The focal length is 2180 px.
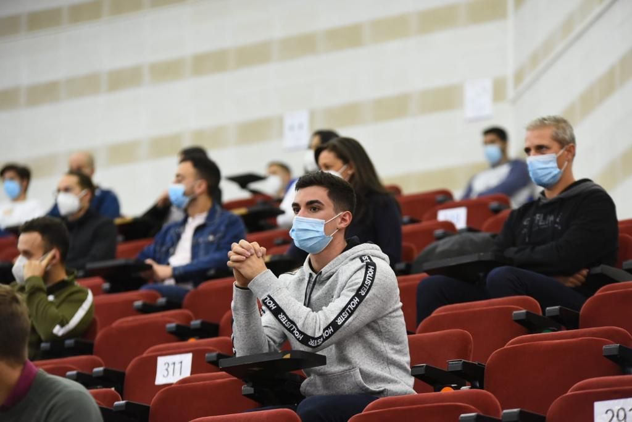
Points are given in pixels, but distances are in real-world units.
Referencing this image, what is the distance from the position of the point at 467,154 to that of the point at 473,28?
3.01 feet

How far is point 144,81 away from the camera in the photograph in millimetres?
17330

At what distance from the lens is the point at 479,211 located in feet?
34.7

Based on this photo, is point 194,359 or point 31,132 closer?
point 194,359

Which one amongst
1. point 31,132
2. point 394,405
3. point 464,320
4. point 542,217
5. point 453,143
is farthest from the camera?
point 31,132

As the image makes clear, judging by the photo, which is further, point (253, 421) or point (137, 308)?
point (137, 308)

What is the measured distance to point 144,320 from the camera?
25.8ft

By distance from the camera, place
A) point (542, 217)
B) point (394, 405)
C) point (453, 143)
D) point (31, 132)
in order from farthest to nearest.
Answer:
point (31, 132), point (453, 143), point (542, 217), point (394, 405)

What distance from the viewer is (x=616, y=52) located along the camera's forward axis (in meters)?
11.9

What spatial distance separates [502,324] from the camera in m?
6.30

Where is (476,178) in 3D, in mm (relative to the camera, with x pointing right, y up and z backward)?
(989, 202, -13431)

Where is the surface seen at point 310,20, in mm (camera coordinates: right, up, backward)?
(-44, 1442, -16447)

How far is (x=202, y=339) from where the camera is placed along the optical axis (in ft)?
23.9

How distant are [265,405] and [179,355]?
107 centimetres

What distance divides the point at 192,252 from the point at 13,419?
5686mm

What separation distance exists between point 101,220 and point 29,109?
7461mm

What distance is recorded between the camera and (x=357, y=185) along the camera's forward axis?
814 centimetres

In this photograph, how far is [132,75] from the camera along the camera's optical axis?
17418 millimetres

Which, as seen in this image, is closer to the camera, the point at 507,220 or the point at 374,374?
the point at 374,374

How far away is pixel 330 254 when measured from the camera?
6002 mm

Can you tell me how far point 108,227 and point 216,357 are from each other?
4.22 metres

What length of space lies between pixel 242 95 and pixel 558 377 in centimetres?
1140

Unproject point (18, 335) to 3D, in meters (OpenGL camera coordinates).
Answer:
(-0.55, -0.23, -4.03)
